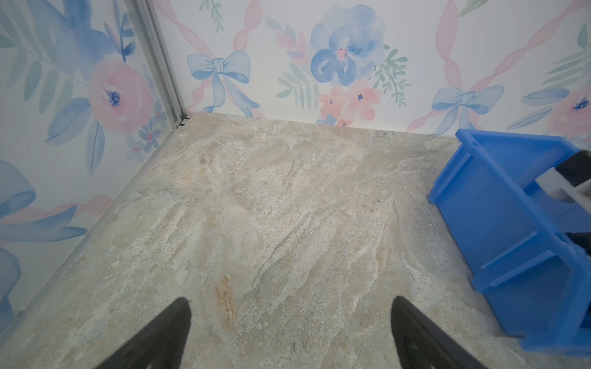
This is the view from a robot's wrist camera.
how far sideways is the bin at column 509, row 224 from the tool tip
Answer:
23.7cm to the right
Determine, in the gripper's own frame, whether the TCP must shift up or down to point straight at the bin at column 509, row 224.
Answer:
down
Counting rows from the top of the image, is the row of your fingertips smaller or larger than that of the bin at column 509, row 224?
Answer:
larger
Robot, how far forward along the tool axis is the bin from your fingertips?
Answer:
11.8cm
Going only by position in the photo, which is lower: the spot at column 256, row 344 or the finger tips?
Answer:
the spot at column 256, row 344
